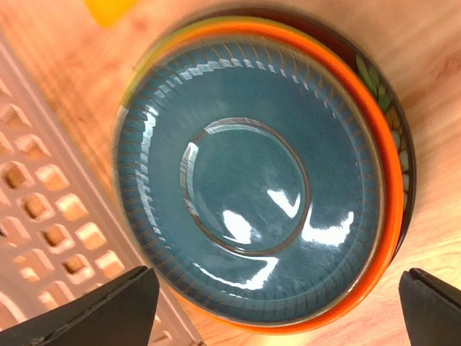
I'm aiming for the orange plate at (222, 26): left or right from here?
Left
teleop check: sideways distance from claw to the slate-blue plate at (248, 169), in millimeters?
Left by 13mm
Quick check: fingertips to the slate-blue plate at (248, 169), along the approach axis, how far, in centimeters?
Approx. 6.9cm
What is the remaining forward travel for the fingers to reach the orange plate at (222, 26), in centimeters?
Approx. 9.7cm
